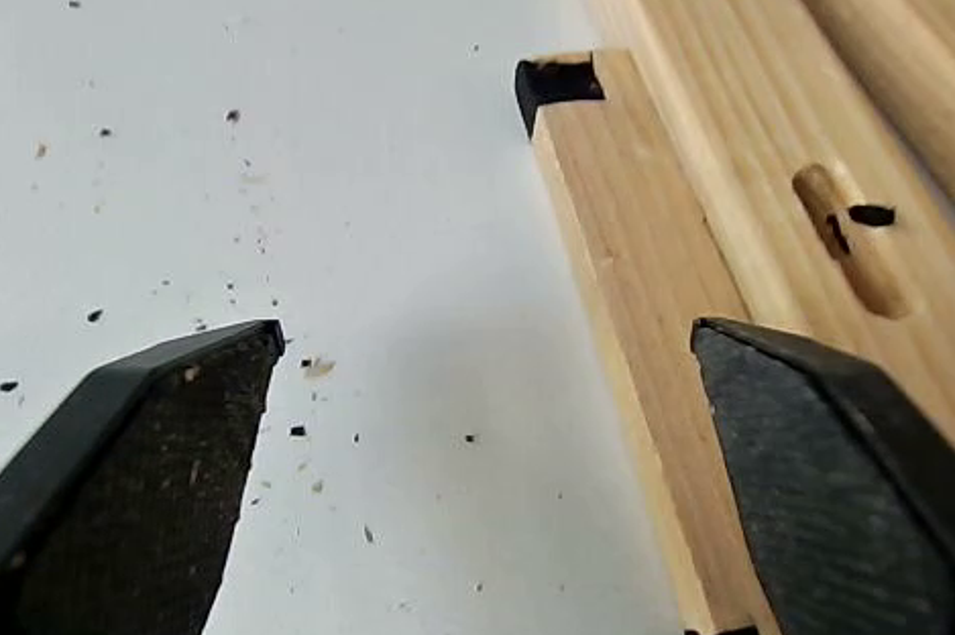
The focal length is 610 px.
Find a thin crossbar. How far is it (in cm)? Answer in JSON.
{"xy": [646, 334], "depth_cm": 11.6}
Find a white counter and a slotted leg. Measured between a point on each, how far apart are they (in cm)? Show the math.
White counter: at (104, 135), depth ≈ 14.1 cm
Slotted leg: at (815, 151), depth ≈ 12.5 cm
Difference across the image ≈ 15.3 cm
Depth difference = 14.1 - 12.5 = 1.6 cm
Total distance = sqrt(difference across the image^2 + depth difference^2) = sqrt(15.3^2 + 1.6^2) = 15.4 cm
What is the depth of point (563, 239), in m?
0.133
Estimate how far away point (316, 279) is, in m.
0.127
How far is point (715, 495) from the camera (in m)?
0.103
